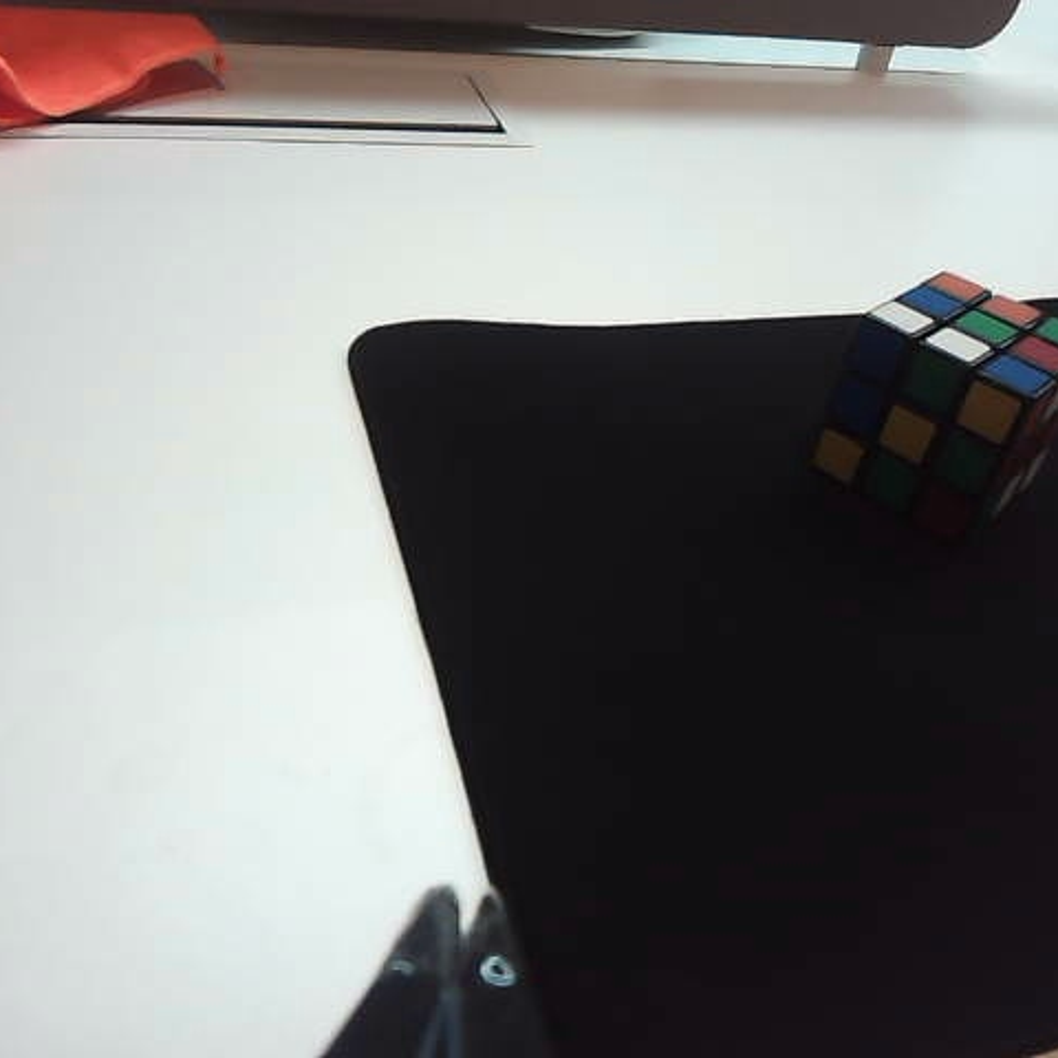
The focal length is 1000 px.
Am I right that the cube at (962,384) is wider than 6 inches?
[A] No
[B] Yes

[A] No

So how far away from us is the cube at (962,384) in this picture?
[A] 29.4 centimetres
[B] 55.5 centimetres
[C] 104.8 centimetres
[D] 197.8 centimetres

[A] 29.4 centimetres

